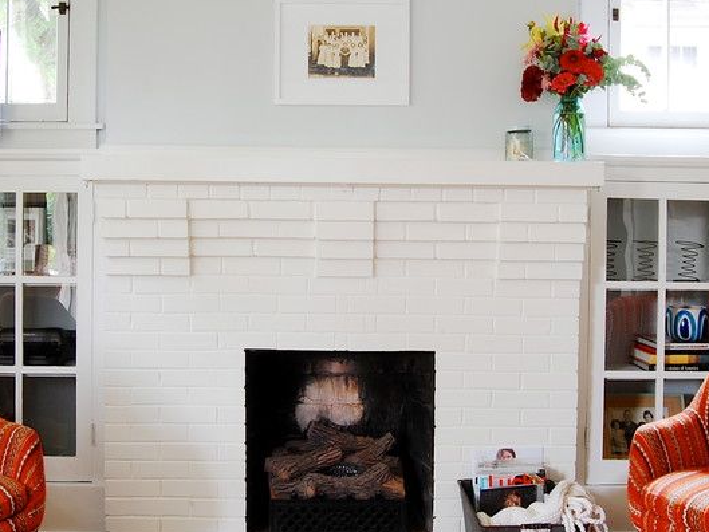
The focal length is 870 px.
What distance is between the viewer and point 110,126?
3.21m

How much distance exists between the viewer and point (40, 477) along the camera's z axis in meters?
2.60

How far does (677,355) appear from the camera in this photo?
3421 mm

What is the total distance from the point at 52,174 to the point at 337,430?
147cm

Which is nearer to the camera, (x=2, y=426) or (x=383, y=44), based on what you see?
(x=2, y=426)

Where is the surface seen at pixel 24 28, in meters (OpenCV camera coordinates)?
(-1.35, -0.97, 3.51)

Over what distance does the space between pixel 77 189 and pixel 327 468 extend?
140 cm

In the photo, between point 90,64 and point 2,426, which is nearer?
point 2,426

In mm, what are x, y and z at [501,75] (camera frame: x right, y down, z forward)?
(550, -713, 3253)

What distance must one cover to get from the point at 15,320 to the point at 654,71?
9.07ft

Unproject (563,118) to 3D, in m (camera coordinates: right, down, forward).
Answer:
(0.75, -0.53, 3.15)

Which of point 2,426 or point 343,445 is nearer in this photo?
point 2,426

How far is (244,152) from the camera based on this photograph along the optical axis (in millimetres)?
3206

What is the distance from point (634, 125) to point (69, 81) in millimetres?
2345

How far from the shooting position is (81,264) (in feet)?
10.7

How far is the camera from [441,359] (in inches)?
127

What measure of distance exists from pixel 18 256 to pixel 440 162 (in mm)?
1604

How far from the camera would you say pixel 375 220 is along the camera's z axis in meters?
3.12

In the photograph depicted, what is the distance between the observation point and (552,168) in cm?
309

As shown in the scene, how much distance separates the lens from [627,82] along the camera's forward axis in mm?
3117

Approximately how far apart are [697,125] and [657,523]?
183 centimetres
